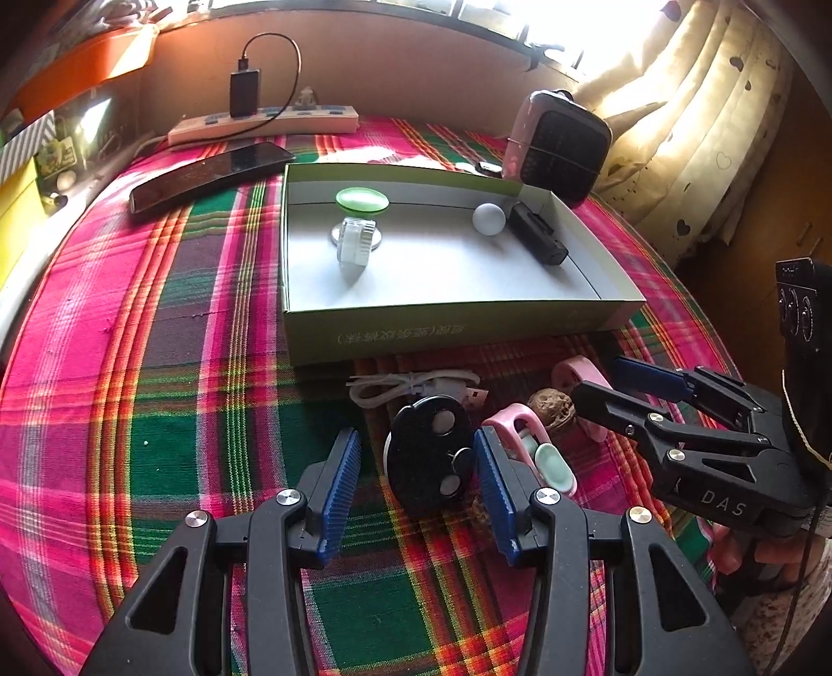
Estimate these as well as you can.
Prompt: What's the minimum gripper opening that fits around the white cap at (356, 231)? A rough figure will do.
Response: 2 cm

